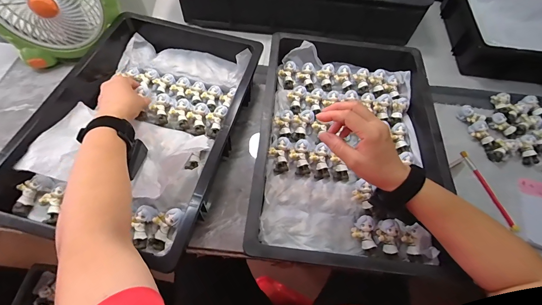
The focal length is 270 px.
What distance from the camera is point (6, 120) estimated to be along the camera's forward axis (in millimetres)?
535

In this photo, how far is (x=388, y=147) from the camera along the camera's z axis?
1.113 feet

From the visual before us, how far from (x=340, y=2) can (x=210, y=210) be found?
20.99 inches

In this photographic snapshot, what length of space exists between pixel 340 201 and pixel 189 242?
258 mm

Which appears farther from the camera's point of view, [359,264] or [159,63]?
[159,63]

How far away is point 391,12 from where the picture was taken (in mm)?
601

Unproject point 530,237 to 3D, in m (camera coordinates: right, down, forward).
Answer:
(0.426, 0.140, 0.442)

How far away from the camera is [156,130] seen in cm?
47.3

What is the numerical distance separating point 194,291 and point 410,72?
63.3cm

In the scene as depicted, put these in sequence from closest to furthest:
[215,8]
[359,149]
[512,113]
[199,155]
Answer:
1. [359,149]
2. [199,155]
3. [512,113]
4. [215,8]

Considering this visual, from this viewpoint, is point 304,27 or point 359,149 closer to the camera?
point 359,149

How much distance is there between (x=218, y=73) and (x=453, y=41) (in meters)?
0.546

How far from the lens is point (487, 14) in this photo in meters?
0.629

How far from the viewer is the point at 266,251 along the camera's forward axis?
0.353 m

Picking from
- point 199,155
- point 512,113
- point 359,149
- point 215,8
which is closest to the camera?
point 359,149

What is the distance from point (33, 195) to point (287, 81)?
19.03 inches

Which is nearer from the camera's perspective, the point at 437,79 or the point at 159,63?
the point at 159,63

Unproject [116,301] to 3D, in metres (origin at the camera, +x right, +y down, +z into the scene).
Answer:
(-0.122, 0.118, 0.213)

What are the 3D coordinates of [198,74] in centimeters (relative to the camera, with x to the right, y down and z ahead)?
(-15.6, -16.7, 57.6)

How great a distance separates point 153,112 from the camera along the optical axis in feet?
1.694

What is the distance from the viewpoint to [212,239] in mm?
448

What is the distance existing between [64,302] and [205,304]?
1.321ft

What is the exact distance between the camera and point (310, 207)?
0.452m
